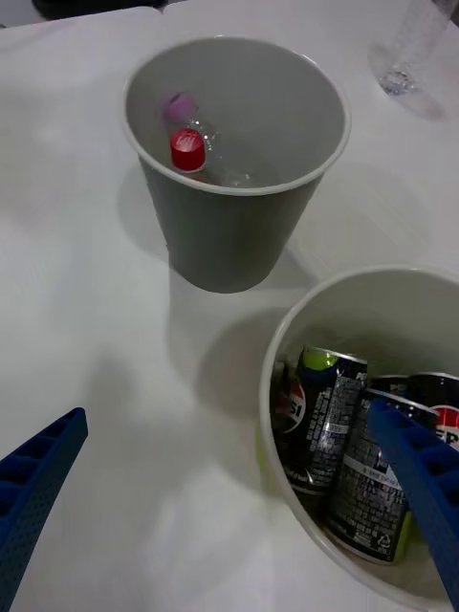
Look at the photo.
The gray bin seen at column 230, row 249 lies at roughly 38 centimeters from the camera.
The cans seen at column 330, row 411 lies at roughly 27 centimeters from the camera.
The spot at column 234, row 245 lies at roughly 38 centimeters from the camera.
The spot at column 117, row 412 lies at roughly 43 centimeters from the camera.
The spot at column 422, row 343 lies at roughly 33 centimeters from the camera.
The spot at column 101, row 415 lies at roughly 43 centimeters from the camera.
